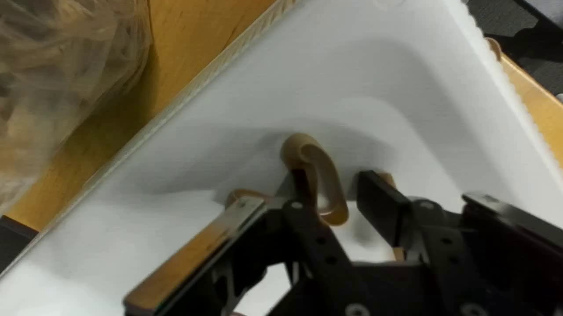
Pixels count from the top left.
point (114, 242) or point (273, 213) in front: Point (273, 213).
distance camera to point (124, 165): 17.0 cm.
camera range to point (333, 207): 16.7 cm.
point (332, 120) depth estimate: 15.3 cm.
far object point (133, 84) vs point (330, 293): Point (133, 84).
